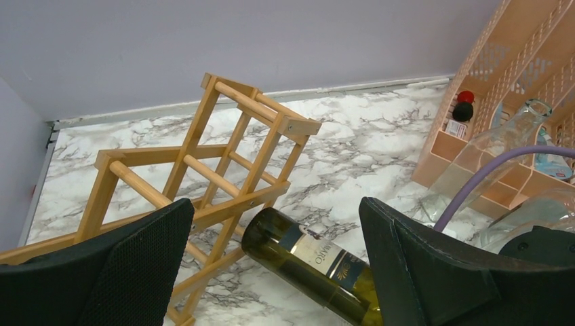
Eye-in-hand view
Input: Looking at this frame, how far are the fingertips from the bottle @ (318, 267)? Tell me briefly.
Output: About 21.8 centimetres straight-line.
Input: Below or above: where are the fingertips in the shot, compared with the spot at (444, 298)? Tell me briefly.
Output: In the shot, the fingertips are above the spot at (444, 298).
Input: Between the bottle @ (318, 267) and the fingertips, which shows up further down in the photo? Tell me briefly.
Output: In the photo, the bottle @ (318, 267) appears further down.
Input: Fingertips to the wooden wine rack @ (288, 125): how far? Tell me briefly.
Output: Around 19.3 centimetres to the wooden wine rack @ (288, 125).
